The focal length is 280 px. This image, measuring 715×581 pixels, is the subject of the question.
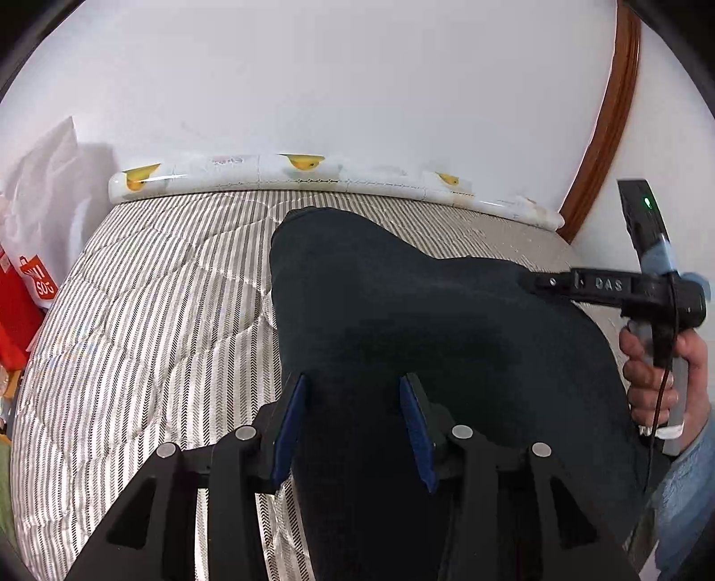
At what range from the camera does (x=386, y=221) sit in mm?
316

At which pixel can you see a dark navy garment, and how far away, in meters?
(425,313), 0.154 meters

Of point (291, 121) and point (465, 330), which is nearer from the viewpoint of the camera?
point (465, 330)

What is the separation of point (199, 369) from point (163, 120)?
348 mm

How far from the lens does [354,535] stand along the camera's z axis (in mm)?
80

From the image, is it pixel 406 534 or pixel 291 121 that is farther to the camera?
pixel 291 121

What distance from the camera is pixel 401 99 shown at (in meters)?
0.30

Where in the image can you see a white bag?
(40, 178)

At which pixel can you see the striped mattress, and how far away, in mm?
(156, 313), 170 mm

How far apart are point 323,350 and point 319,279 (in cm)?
5.0

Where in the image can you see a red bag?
(17, 304)

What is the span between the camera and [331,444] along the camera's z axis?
0.345ft

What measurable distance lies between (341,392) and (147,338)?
0.481 ft

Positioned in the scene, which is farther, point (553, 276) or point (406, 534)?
point (553, 276)

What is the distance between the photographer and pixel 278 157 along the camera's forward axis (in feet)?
1.05

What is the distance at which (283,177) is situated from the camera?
318mm

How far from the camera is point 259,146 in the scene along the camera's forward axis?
0.32 metres

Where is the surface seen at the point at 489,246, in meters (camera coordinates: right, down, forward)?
(0.185, -0.083, 0.334)

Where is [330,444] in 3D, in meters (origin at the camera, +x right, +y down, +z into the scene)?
(-0.010, 0.057, 0.105)

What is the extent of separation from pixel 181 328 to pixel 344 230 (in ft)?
0.47

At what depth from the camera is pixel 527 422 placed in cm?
12.0
